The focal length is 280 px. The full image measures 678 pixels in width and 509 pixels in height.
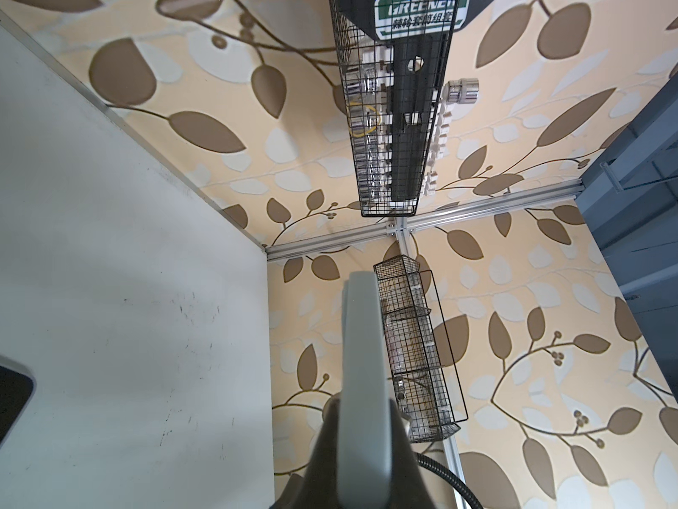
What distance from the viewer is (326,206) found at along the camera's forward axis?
2.415ft

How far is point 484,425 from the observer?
2.106 ft

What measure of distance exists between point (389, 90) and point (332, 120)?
24.5 centimetres

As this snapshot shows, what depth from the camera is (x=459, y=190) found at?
2.450 ft

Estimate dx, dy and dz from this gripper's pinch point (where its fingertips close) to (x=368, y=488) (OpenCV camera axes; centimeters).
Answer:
(-0.2, -0.7, -3.7)

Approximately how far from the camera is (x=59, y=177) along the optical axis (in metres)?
0.34

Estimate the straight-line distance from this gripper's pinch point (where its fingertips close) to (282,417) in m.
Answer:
0.76

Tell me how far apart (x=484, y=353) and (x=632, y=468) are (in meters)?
0.35

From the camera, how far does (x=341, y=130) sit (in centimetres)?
52.2

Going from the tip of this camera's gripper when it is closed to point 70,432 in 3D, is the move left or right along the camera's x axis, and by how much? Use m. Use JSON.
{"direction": "left", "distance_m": 0.264}

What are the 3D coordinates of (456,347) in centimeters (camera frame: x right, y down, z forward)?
(30.9, 22.6, 71.3)

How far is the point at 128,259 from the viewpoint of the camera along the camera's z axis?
398mm

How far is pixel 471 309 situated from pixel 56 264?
78.3cm

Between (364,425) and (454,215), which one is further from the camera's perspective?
(454,215)

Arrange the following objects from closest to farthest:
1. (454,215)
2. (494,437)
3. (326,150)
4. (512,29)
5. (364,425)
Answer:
(364,425), (512,29), (326,150), (494,437), (454,215)

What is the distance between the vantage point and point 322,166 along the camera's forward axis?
0.60 meters

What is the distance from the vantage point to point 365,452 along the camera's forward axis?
0.06 m

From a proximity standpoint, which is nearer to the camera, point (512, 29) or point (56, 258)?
point (56, 258)

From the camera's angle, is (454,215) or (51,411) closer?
(51,411)

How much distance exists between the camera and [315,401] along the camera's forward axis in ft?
2.47

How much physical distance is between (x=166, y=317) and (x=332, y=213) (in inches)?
17.69

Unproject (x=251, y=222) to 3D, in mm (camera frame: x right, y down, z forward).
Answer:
(-220, -78, 755)

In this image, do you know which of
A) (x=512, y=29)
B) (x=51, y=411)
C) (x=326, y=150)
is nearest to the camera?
(x=51, y=411)

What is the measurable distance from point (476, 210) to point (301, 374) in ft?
2.19

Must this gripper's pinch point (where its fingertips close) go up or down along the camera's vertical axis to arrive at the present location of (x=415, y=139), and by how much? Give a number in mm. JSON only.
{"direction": "up", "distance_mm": 177}

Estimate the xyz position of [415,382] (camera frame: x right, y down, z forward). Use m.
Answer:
(0.179, 0.275, 0.640)

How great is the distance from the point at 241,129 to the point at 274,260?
1.540ft
